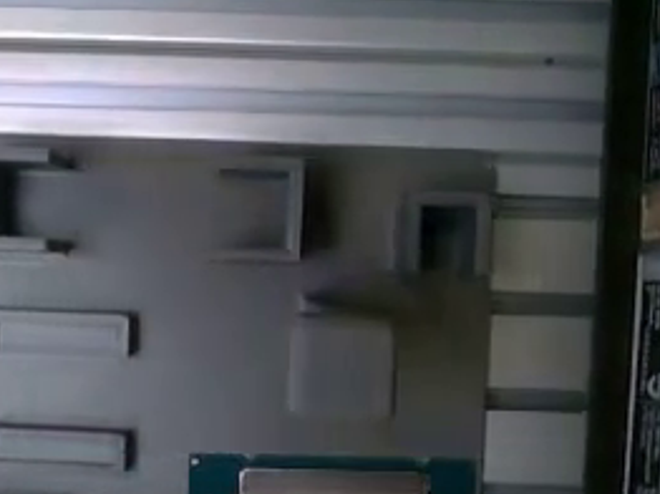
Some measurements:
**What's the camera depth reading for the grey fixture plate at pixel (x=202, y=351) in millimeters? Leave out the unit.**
398

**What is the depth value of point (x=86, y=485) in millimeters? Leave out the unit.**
394

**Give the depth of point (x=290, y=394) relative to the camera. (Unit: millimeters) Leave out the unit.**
395

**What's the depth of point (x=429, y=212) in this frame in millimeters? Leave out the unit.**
379

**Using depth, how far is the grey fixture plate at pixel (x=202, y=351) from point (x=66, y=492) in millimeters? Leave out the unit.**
80

